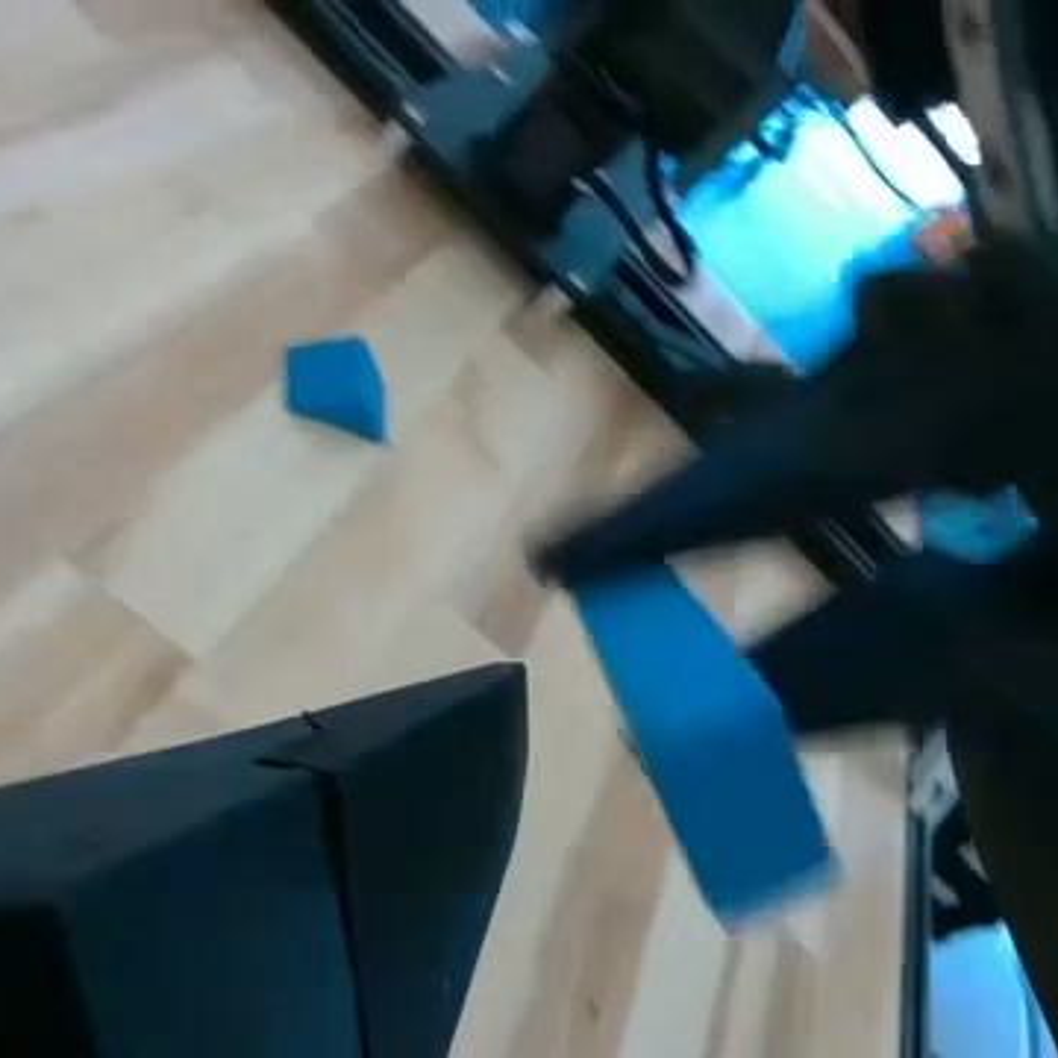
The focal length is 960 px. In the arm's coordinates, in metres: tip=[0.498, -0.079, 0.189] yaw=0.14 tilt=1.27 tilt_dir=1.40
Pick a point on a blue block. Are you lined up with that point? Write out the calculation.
Blue block: pixel (715, 747)
Spot straight below the gripper: (738, 705)
Offset right in the image ≈ -0.004 m
Offset up in the image ≈ -0.008 m
Image right, in the arm's axes = (cos(yaw), sin(yaw)) = (cos(0.14), sin(0.14)) = (0.990, 0.140)
Image up, in the arm's axes = (-sin(yaw), cos(yaw)) = (-0.140, 0.990)
Move = offset right · image right + offset up · image up = -0.004 · (0.990, 0.140) + (-0.008) · (-0.140, 0.990) = (-0.003, -0.008) m
New position = tip + move = (0.498, -0.079) + (-0.003, -0.008) = (0.495, -0.087) m
Length of the move = √((-0.003)² + (-0.008)²) = 0.009 m
Lined up (within 0.02 m)? 0.009 < 0.02, so yes
